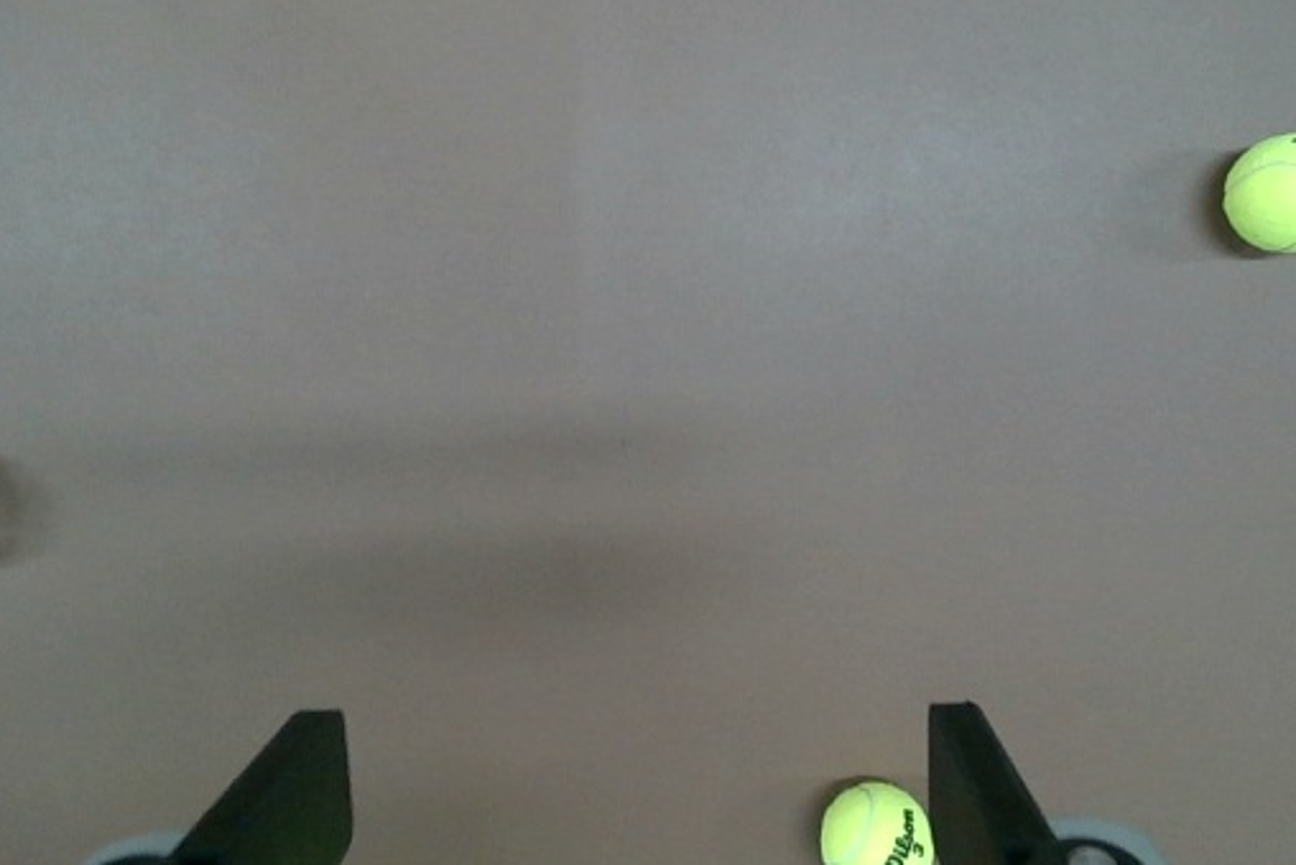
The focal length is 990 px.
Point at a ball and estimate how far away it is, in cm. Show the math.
Position in the image: (1292, 190)
Edge pixels: (1290, 133), (1290, 251)
Size in pixels = 251 - 133 = 118 px
Physical size: about 6.4 cm
Distance = focal length * physical size / size in pixels = 990 * 6.4 / 118 = 53.7 cm
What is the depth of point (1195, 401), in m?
0.599
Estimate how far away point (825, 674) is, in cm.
62.0
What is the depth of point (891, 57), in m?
0.585
